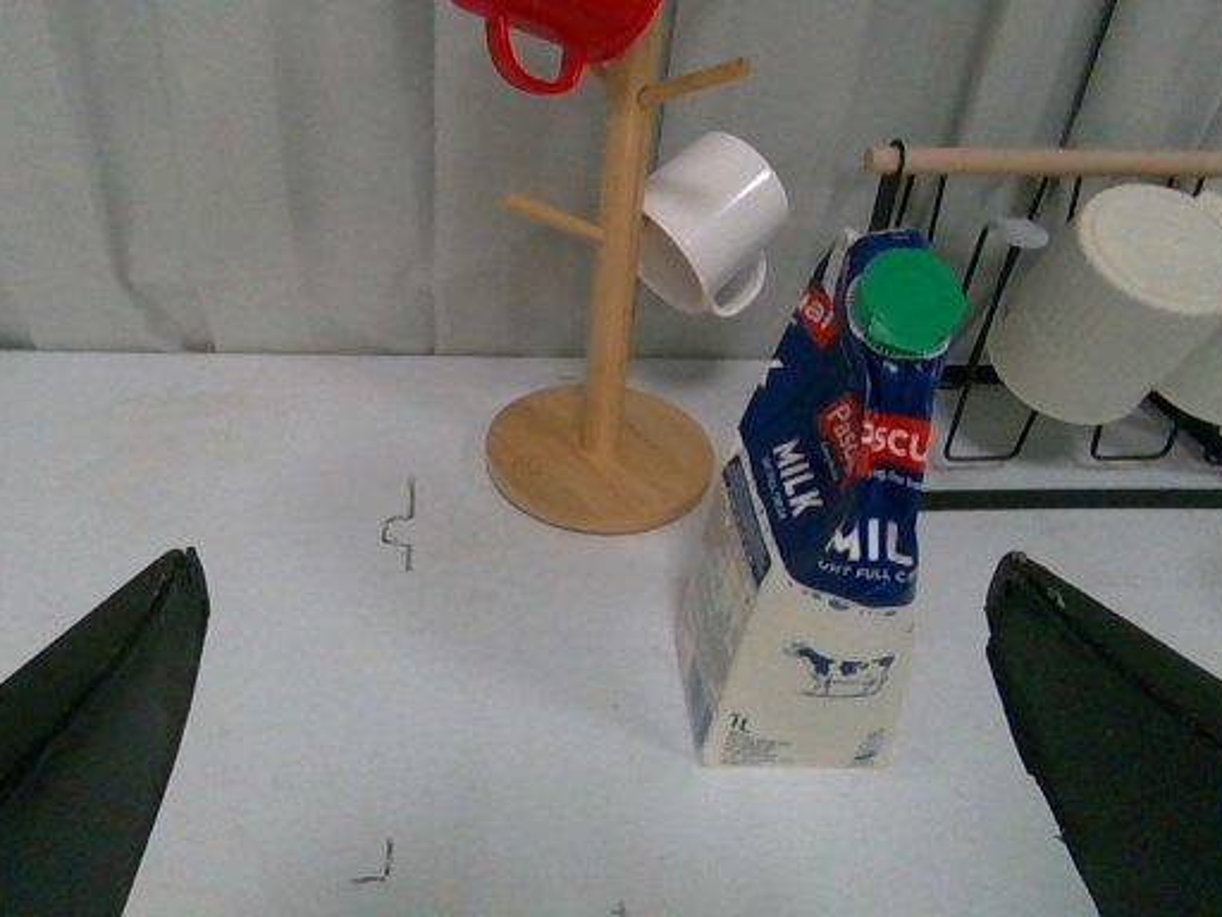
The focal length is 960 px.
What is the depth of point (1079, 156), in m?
0.465
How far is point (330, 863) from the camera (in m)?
0.335
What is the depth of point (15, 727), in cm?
7.2
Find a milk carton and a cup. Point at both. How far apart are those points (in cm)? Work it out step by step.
Milk carton: at (795, 619), depth ~ 31.3 cm
Cup: at (717, 201), depth ~ 46.0 cm
Offset across the image ~ 16.1 cm
Depth offset = 46.0 - 31.3 = 14.7 cm
Straight-line distance = sqrt(offset across the image**2 + depth offset**2) = sqrt(16.1**2 + 14.7**2) = 21.8 cm
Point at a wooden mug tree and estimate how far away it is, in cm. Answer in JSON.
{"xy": [600, 457], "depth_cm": 51.8}
